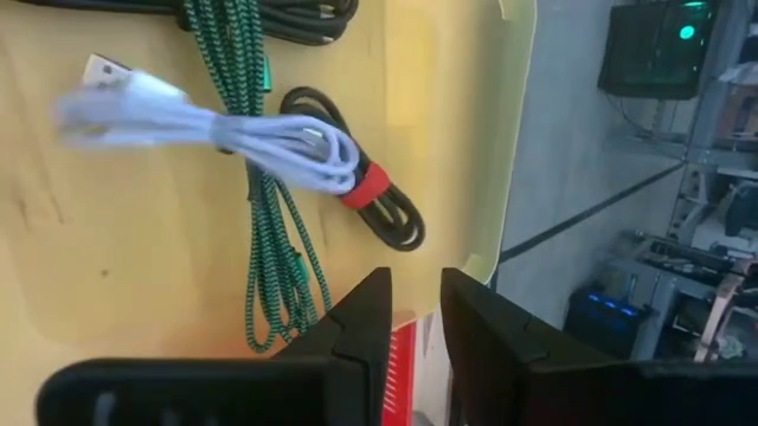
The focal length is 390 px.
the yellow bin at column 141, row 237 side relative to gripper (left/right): left
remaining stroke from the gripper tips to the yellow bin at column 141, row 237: 6.7 cm
